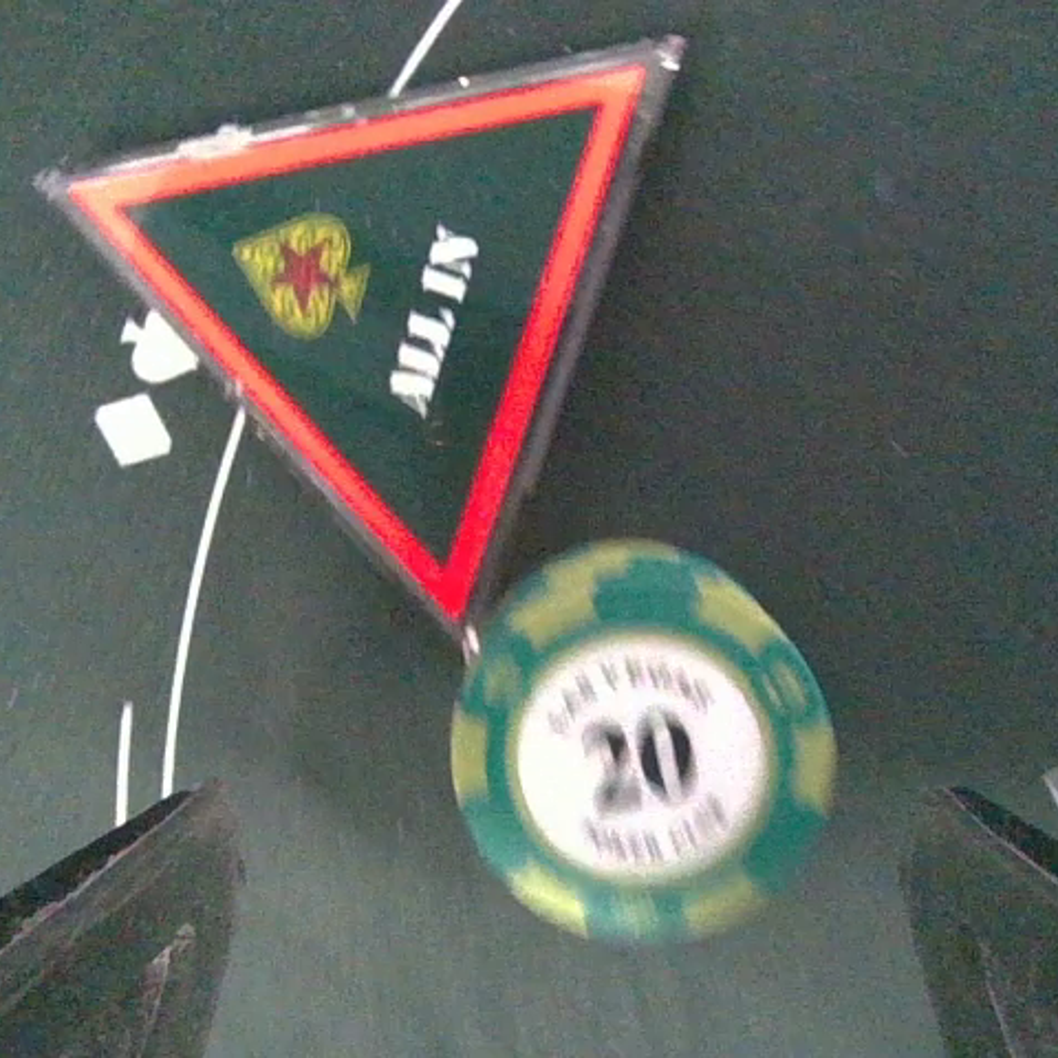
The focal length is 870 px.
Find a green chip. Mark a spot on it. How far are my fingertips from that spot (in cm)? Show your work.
Where the fingertips would meet: at (573, 832), depth ≈ 9.6 cm
Green chip: at (642, 748), depth ≈ 8.9 cm
Ahead = object depth − fingertip depth = 8.9 − 9.6 = -0.7 cm
Right of the fingertips ≈ 0.7 cm
Down from the fingertips ≈ -1.1 cm
Total distance = √(ahead² + right² + down²) = √((-0.7)² + 0.7² + (-1.1)²) = 1.5 cm
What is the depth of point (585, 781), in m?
0.090
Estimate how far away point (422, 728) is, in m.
0.108
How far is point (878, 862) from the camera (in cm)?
10.9
